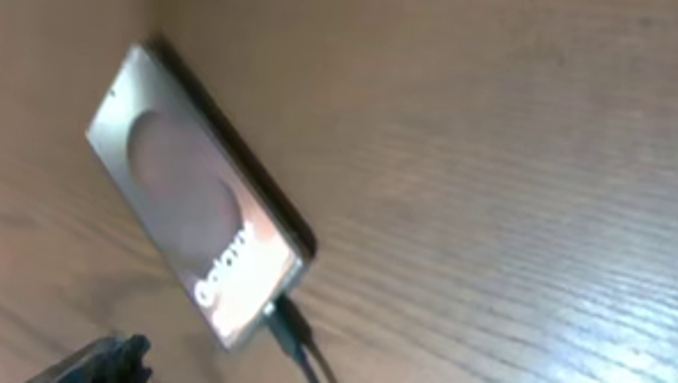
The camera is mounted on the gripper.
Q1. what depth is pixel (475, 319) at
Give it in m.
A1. 0.325

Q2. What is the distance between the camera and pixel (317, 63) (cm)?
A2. 36.9

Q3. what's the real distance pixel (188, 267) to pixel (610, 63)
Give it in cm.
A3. 24.9

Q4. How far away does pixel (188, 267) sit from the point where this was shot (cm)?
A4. 42.2

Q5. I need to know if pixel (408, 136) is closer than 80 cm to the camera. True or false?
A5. true

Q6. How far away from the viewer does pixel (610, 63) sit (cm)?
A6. 27.7

